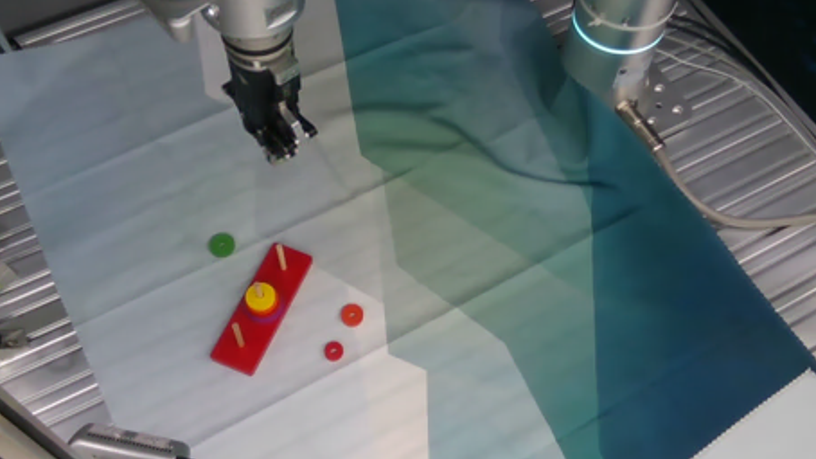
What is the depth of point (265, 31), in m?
0.746
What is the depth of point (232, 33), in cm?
74.6
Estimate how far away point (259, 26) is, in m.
0.739
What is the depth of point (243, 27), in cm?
73.9
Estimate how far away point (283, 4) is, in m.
0.732
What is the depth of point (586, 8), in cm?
106.1
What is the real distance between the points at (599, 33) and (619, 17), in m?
0.042
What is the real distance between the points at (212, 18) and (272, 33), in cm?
5.4
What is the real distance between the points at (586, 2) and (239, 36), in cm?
50.4
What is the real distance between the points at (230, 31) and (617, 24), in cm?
52.5
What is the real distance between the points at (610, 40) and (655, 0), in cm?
8.1
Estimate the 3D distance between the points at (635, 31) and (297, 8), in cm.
49.1
